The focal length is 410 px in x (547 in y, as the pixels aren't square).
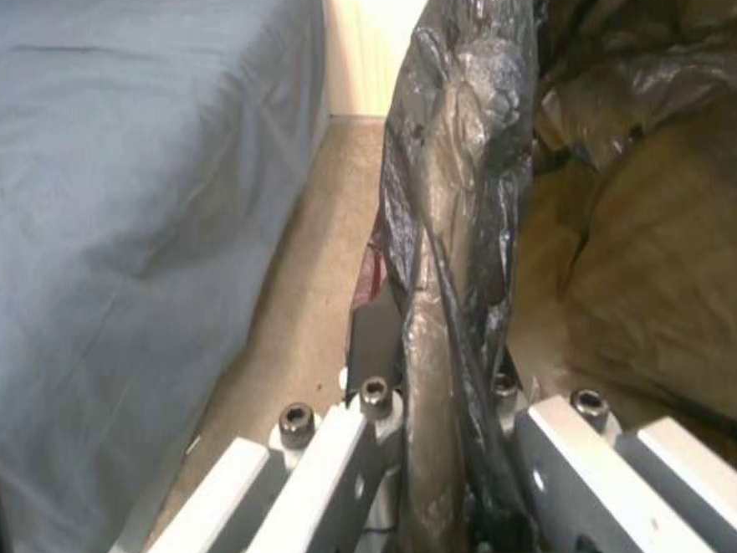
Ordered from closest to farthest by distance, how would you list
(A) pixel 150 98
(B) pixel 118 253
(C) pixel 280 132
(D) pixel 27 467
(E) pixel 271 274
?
(D) pixel 27 467 → (B) pixel 118 253 → (A) pixel 150 98 → (C) pixel 280 132 → (E) pixel 271 274

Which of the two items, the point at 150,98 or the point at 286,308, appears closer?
the point at 150,98

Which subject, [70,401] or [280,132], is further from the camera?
[280,132]

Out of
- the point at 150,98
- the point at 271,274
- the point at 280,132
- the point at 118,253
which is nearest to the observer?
the point at 118,253

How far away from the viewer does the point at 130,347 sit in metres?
0.366

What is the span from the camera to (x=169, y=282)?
409 mm

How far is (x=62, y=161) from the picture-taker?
0.418 metres

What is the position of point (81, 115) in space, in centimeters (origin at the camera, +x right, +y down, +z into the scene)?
(-32.1, -13.5, 46.7)

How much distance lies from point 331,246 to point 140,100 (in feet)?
1.231

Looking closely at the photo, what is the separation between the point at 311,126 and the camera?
0.749m

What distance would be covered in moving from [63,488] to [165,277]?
6.02 inches

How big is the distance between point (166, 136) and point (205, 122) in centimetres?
4.9

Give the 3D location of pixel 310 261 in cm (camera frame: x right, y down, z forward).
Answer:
(-10.5, -2.0, 76.4)

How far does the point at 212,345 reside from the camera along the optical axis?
1.535ft

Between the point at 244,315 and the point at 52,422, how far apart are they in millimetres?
237

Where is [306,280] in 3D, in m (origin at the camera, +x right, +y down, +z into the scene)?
(-0.109, 0.007, 0.738)

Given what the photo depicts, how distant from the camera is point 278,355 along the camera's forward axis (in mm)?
655

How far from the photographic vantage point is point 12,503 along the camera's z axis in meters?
0.284

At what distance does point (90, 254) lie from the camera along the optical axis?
0.351 m

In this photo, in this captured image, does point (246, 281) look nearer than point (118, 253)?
No

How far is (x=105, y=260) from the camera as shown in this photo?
356 mm

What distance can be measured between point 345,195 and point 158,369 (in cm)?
52.4

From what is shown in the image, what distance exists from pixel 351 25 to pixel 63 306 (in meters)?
0.731
